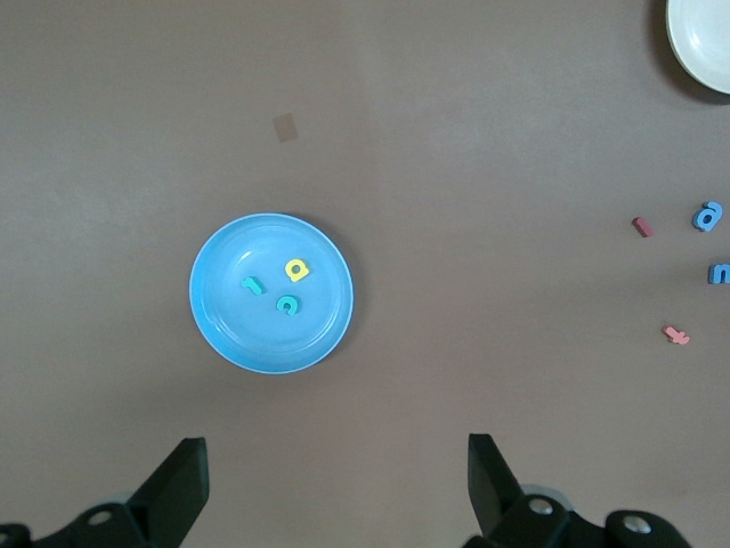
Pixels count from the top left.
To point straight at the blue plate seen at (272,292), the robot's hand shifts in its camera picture up.
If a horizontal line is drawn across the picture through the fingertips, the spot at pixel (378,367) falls above it.
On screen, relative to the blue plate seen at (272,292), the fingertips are lower.
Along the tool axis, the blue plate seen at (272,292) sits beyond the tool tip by 38.6cm.
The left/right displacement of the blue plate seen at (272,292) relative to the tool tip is 11.0cm left.
